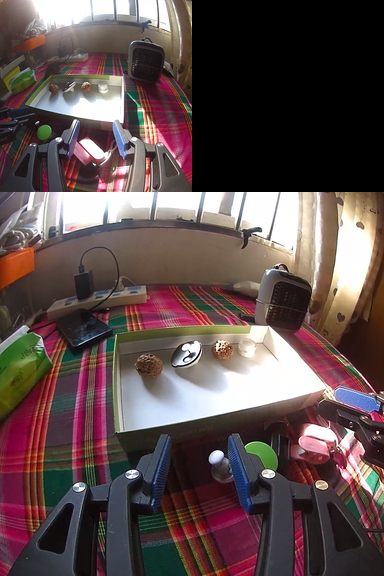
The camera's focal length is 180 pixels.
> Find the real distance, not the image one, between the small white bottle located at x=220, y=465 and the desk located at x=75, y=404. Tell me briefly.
approx 0.167 m
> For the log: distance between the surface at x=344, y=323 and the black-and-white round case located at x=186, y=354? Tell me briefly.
Best guess: 0.938 m.
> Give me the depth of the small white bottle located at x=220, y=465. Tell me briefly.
The camera is 0.131 m from the small white bottle located at x=220, y=465.
